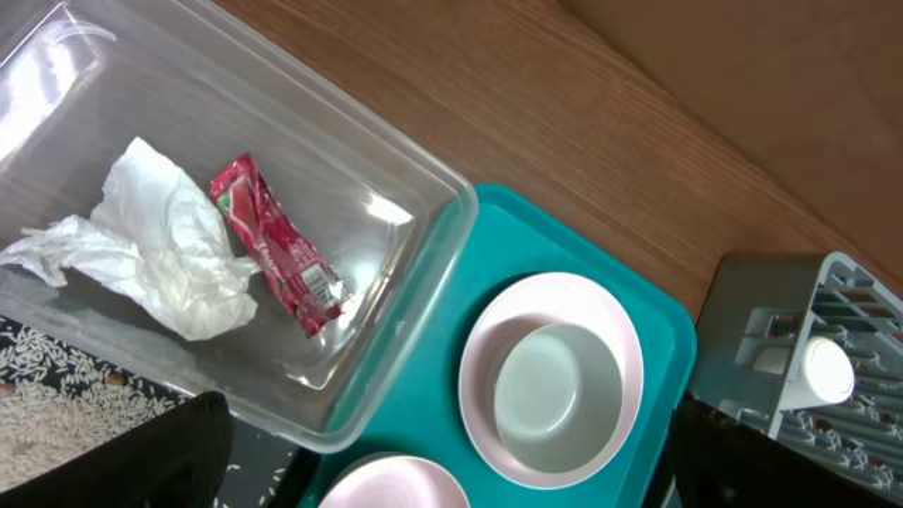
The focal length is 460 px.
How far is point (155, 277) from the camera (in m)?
0.284
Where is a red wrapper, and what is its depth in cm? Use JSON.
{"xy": [305, 284], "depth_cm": 32.1}
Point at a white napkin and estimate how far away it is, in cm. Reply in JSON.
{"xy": [148, 246], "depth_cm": 28.5}
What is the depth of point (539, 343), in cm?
41.6
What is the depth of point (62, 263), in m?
0.262
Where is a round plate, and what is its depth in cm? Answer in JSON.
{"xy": [553, 298], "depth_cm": 41.6}
